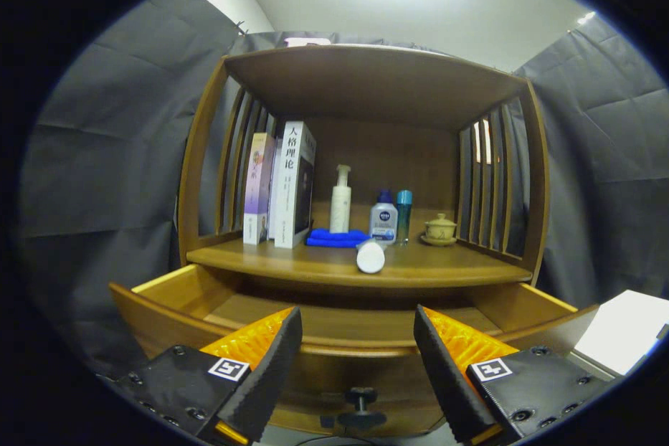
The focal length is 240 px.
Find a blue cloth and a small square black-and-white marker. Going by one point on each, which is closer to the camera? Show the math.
Blue cloth: pixel (320, 239), depth ≈ 45.7 cm
Small square black-and-white marker: pixel (229, 368), depth ≈ 6.0 cm
Depths: 6.0 < 45.7
Answer: small square black-and-white marker
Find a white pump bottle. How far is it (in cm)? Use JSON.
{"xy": [340, 206], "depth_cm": 52.1}
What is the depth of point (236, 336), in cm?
9.5
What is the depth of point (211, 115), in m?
0.289
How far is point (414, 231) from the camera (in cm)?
65.1
